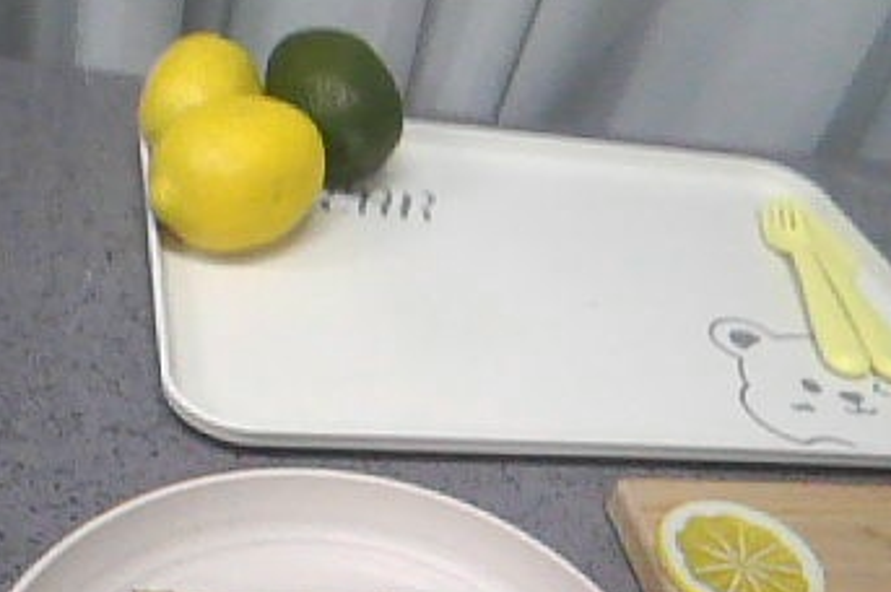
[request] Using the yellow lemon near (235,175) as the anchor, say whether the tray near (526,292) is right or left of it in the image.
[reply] right
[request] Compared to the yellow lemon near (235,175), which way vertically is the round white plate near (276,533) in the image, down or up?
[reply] down
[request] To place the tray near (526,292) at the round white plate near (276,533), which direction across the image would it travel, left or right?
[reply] left
